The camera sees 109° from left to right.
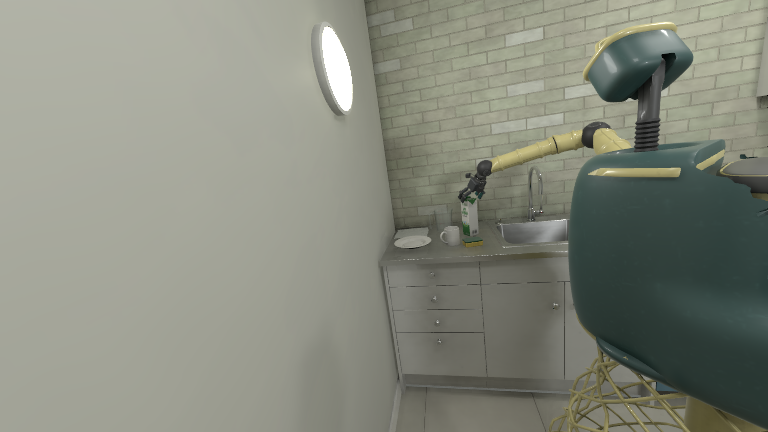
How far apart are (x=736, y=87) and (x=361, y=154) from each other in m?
2.061

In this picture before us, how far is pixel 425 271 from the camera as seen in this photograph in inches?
57.96

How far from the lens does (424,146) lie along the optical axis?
1878 millimetres

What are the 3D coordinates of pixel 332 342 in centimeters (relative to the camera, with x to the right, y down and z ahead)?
(-16.2, 39.9, 86.6)

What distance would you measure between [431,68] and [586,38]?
87.3 centimetres

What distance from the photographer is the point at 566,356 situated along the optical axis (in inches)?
56.39

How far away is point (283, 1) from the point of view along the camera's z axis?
0.760 meters

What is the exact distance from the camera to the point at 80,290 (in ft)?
0.959

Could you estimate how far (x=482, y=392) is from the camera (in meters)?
1.633

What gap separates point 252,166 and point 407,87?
150.4 cm

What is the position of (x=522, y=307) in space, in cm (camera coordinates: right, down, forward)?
(71.3, 47.1, 141.5)

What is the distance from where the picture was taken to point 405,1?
1695 mm

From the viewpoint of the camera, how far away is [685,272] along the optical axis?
518 mm

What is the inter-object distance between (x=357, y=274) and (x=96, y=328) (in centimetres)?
88.3

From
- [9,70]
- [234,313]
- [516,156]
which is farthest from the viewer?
[516,156]

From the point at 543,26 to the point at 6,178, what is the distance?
83.81 inches

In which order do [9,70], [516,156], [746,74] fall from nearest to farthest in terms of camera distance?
[9,70] < [516,156] < [746,74]

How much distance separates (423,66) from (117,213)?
181.3cm

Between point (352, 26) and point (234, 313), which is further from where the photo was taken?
point (352, 26)

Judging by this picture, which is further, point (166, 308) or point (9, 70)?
point (166, 308)

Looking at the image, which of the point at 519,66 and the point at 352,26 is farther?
the point at 519,66

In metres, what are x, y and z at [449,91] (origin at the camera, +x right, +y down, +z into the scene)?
(0.421, -0.800, 1.767)

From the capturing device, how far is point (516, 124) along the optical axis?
5.700ft
